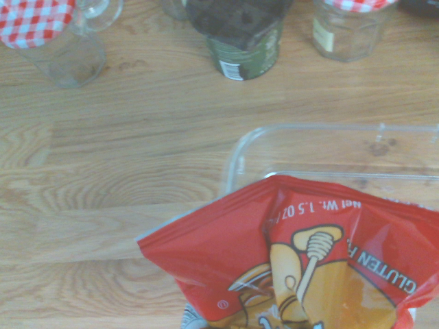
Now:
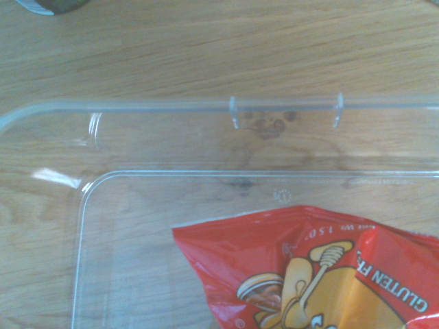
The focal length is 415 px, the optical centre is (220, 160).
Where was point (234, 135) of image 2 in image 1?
[356, 153]
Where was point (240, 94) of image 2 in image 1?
[359, 129]
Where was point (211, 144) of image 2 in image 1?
[341, 158]
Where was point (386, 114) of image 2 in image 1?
out of view
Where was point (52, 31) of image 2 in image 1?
[241, 89]
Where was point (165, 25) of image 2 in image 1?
[311, 89]
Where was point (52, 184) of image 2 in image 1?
[241, 177]
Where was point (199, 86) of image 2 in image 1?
[333, 124]
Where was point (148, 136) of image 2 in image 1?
[301, 152]
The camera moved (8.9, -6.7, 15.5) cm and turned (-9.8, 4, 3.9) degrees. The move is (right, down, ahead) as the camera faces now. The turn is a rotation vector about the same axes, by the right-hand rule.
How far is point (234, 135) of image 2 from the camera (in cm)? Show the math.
Same point in image 1: (356, 153)
Lens distortion: small
Without the rotation = (356, 153) rotated by (9.8, -4, -3.9) degrees = (324, 74)
Parallax in x = 324 - 234 = 90 px
Pixels from centre = 324 - 220 = 104 px
Depth = (focal length × move right - pixels from centre × move ahead) / parallax = (415 × 8.9 - 104 × 15.5) / 90 = (3693.5 - 1612) / 90 = 2081.5 / 90 = 23.1 cm
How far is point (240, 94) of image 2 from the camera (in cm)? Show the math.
Same point in image 1: (359, 129)
Lens distortion: small
Without the rotation = (359, 129) rotated by (9.8, -4, -3.9) degrees = (326, 49)
Parallax in x = 326 - 240 = 86 px
Pixels from centre = 326 - 220 = 106 px
Depth = (focal length × move right - pixels from centre × move ahead) / parallax = (415 × 8.9 - 106 × 15.5) / 86 = (3693.5 - 1643) / 86 = 2050.5 / 86 = 23.8 cm
